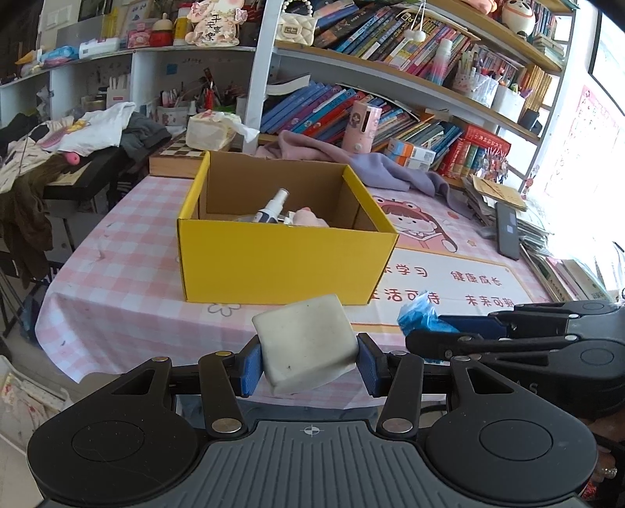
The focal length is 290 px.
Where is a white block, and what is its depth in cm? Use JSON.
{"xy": [307, 342], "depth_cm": 13.7}
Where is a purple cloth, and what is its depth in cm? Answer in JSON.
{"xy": [375, 164], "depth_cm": 71.7}
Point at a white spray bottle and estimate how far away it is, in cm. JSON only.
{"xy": [272, 207], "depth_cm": 40.1}
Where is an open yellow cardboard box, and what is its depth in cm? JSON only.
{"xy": [285, 270], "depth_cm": 32.3}
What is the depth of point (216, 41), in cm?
54.5
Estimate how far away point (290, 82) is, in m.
0.675
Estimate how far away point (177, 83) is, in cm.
82.6
